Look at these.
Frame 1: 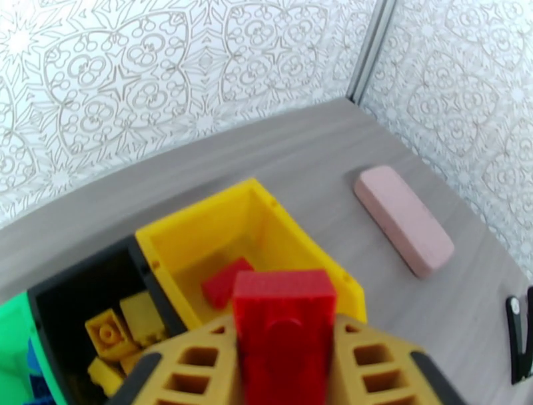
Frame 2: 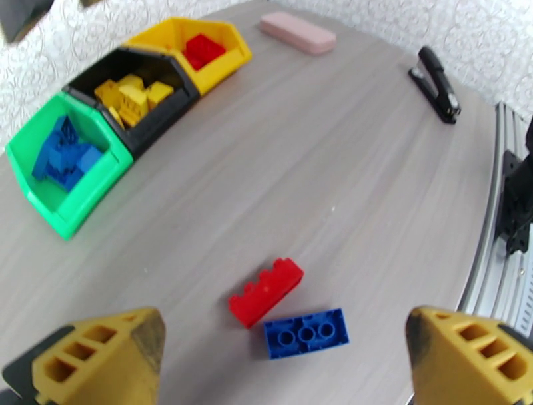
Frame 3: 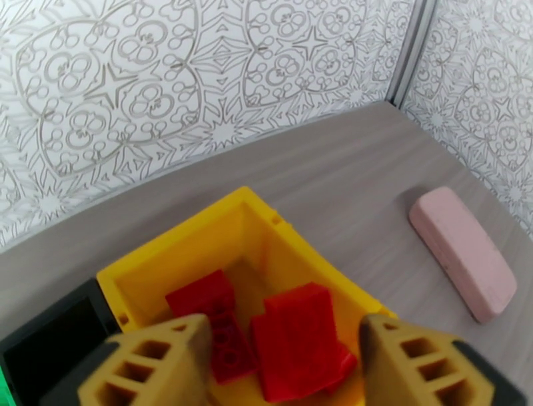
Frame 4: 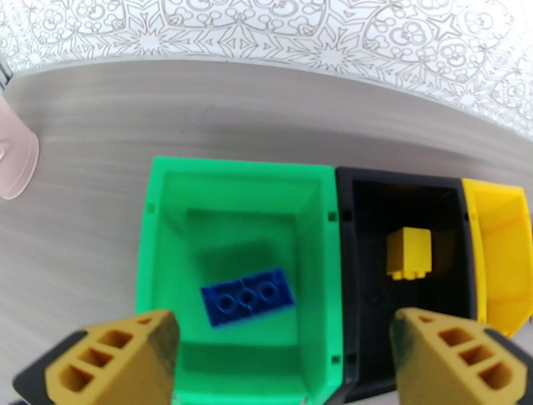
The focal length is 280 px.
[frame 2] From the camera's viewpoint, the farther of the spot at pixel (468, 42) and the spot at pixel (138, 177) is the spot at pixel (468, 42).
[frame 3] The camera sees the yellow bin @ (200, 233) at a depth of 16.9 centimetres.
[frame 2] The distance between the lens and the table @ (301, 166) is 30.9 centimetres.
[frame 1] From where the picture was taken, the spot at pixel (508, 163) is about 37.1 centimetres away.
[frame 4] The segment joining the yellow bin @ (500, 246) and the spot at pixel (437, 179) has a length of 16.1 centimetres.
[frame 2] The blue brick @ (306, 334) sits 20.0 centimetres from the camera.
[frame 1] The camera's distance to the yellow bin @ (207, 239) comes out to 25.5 centimetres.
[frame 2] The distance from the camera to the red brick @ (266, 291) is 20.3 centimetres.
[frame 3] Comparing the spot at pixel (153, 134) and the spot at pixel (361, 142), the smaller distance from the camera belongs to the spot at pixel (153, 134).
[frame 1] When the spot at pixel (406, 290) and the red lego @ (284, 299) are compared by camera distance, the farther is the spot at pixel (406, 290).
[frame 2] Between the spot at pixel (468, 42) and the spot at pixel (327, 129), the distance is 47.2 centimetres.
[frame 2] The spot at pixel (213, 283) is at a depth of 23.3 centimetres.
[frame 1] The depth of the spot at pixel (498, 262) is 33.6 centimetres.
